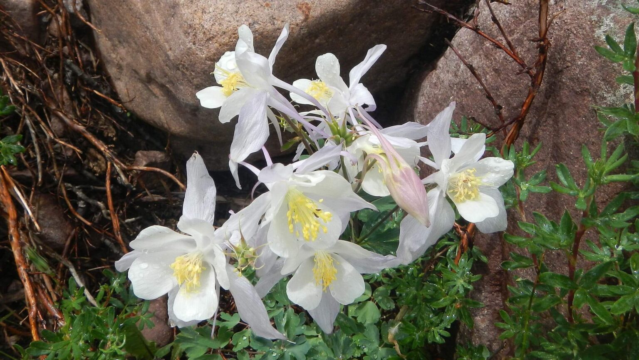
Comparing the pinkish flower bud at (x=402, y=179) and the white columbine flower at (x=192, y=263), the one that measures more along its longest axis is the white columbine flower.
Along the camera's viewing axis, the pinkish flower bud at (x=402, y=179) is 8 inches out.
In camera coordinates, the flower center at (x=305, y=216) has a depth of 8 inches.
